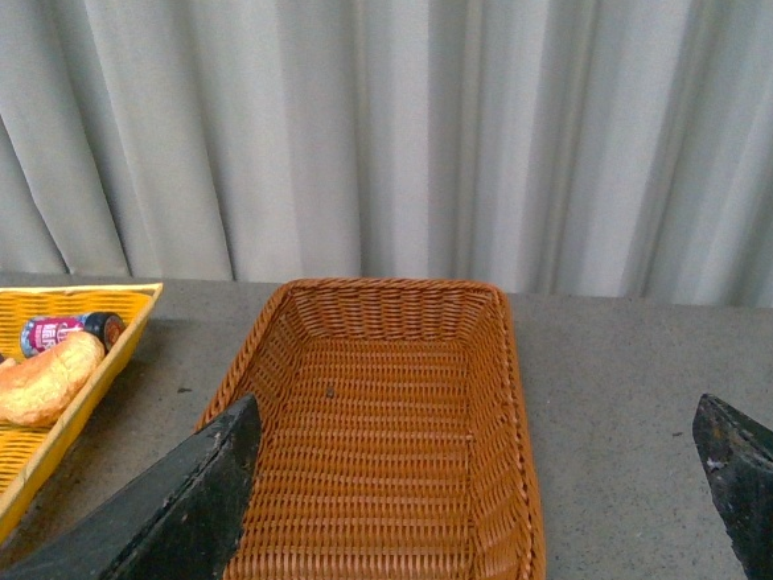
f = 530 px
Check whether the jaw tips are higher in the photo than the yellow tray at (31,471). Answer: Yes.
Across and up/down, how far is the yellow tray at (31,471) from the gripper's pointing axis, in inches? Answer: 11.4 in to the left, 9.0 in down.
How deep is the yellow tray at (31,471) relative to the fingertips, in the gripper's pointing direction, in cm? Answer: 18.0 cm.
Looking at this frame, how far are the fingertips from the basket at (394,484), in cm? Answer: 33.2 cm.
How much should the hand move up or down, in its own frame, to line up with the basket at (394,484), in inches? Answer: 10.4 in down.
